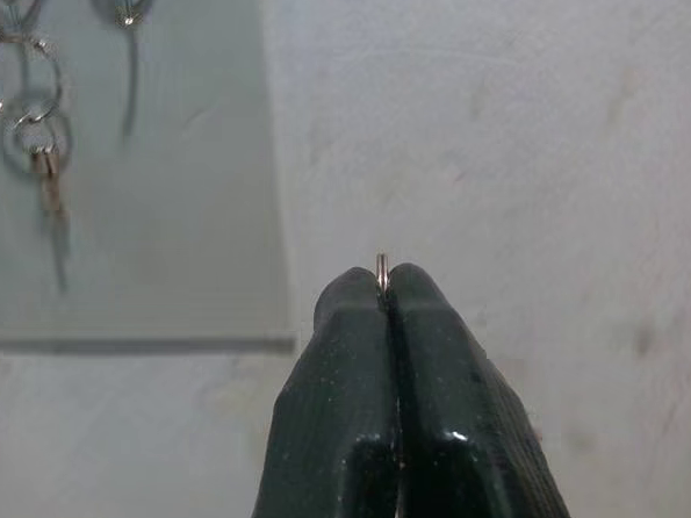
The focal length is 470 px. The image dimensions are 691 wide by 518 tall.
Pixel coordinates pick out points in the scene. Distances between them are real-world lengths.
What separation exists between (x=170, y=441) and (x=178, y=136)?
0.661 feet

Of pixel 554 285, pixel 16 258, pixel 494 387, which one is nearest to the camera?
pixel 494 387

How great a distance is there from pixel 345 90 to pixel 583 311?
0.171m

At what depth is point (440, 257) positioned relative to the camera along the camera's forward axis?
0.833 feet

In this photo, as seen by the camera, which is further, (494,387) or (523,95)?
(523,95)

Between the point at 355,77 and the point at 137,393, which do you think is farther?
the point at 137,393

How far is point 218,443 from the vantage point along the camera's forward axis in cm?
30.7

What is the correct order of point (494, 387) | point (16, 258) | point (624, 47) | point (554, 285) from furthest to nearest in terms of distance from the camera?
1. point (16, 258)
2. point (554, 285)
3. point (624, 47)
4. point (494, 387)

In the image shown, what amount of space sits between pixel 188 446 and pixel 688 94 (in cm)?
34.5

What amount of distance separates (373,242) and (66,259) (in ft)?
0.620

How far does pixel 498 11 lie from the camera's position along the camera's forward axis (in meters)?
0.222

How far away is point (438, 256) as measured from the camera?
0.832ft

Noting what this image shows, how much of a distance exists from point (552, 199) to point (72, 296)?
287 mm

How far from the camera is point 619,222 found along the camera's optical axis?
23.8 cm

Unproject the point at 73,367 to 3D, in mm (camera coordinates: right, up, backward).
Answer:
(-182, -73, -310)

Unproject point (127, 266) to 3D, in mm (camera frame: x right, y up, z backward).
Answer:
(-131, -5, -279)

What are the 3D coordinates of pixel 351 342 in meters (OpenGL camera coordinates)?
(0.001, -0.012, -0.068)

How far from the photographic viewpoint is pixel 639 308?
0.247 metres

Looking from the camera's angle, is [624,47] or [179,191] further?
[179,191]

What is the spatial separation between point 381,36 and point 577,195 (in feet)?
0.413

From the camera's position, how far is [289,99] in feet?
0.790

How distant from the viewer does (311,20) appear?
0.755 feet

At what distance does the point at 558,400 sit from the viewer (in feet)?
0.873
